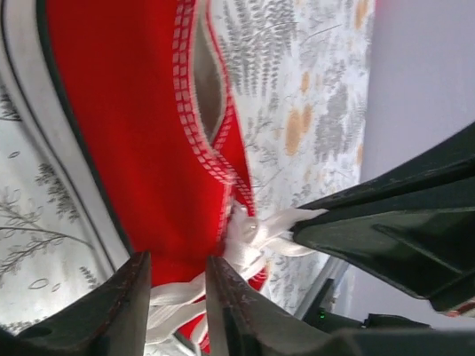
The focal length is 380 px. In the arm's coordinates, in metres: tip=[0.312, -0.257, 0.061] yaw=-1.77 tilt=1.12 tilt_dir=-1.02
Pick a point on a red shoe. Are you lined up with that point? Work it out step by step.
Red shoe: pixel (96, 59)
Going straight down, the gripper lands at: (89, 244)
Offset right in the image ≈ -0.029 m
Offset up in the image ≈ 0.072 m
Image right, in the arm's axes = (cos(yaw), sin(yaw)) = (cos(-1.77), sin(-1.77)) = (-0.198, -0.980)
Image up, in the arm's axes = (-sin(yaw), cos(yaw)) = (0.980, -0.198)
Move = offset right × image right + offset up × image up = -0.029 × (-0.198, -0.980) + 0.072 × (0.980, -0.198) = (0.076, 0.014) m
New position = tip + move = (0.312, -0.257) + (0.076, 0.014) = (0.388, -0.243) m
Length of the move = √(0.076² + 0.014²) = 0.077 m
Lined up (within 0.02 m)? 0.077 ≥ 0.02, so no
